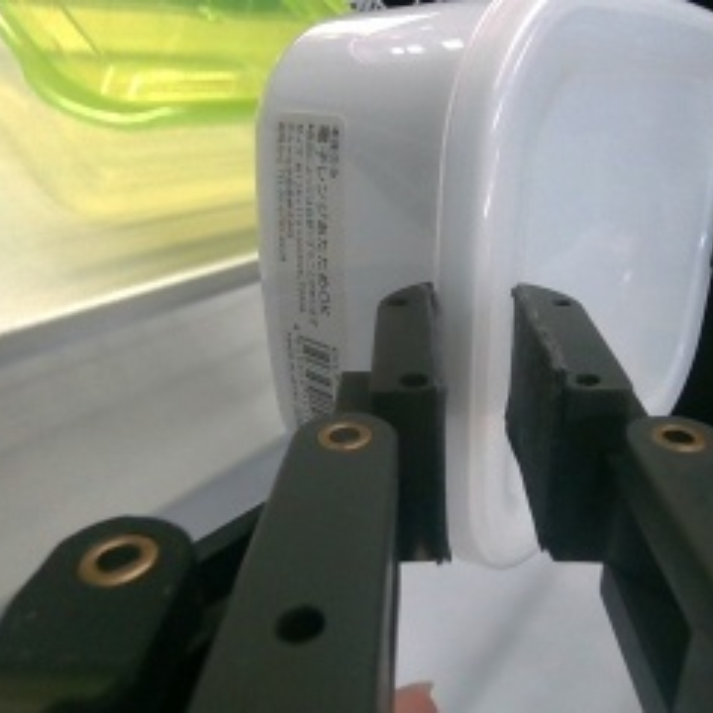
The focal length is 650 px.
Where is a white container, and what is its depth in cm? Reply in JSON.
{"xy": [494, 141], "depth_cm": 10.9}
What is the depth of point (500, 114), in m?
0.108
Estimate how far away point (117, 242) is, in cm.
20.4
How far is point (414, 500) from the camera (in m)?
0.081
